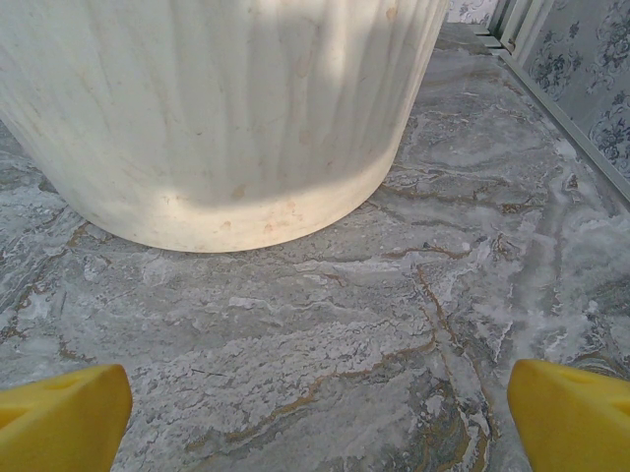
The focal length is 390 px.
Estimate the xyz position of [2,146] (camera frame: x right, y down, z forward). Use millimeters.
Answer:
(-191, -55, 232)

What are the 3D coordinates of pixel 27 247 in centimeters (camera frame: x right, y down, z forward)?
(-14.2, 0.5, 18.6)

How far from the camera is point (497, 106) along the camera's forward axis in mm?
289

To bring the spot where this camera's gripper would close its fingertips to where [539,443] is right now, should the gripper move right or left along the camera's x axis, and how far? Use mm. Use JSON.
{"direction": "right", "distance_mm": 48}

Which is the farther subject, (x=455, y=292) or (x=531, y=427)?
(x=455, y=292)

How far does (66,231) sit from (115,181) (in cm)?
7.1

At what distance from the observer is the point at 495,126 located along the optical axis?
273 mm

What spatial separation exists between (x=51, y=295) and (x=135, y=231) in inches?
1.79

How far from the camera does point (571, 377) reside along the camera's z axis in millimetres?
80

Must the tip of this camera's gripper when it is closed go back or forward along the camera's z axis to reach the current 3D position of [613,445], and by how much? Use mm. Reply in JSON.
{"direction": "back", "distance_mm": 30}

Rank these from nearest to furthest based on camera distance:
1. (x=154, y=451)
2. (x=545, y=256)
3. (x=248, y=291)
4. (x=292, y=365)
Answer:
(x=154, y=451) → (x=292, y=365) → (x=248, y=291) → (x=545, y=256)

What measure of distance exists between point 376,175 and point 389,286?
6.1cm

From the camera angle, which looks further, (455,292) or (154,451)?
(455,292)

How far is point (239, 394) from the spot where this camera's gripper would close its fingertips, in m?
0.068

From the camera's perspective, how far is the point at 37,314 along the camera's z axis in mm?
165

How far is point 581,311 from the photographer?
17.9cm

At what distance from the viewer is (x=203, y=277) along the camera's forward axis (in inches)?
7.11

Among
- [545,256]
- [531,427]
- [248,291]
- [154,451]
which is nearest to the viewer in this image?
[531,427]

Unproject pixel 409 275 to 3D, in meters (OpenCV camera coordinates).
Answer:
(0.045, 0.019, 0.188)

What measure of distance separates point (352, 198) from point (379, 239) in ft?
0.084

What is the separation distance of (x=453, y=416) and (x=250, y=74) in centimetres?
14.2

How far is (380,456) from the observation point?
13.7 centimetres

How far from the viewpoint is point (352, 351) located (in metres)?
0.162

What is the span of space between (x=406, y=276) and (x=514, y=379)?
9.6 cm

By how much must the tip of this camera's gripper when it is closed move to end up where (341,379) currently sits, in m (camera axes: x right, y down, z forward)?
(0.009, 0.022, 0.061)

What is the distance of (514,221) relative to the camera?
21.4 centimetres

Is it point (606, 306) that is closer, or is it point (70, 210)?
point (606, 306)
